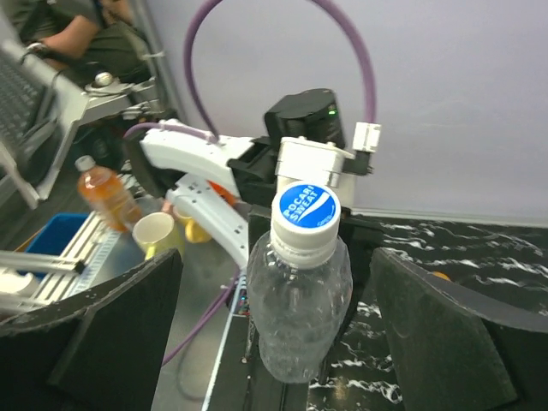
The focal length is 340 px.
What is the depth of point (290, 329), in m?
0.18
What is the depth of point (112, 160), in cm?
212.0
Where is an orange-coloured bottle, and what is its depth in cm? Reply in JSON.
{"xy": [101, 188], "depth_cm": 74.8}
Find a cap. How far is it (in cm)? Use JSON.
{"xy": [305, 218], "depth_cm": 13.7}
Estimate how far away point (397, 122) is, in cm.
68.3
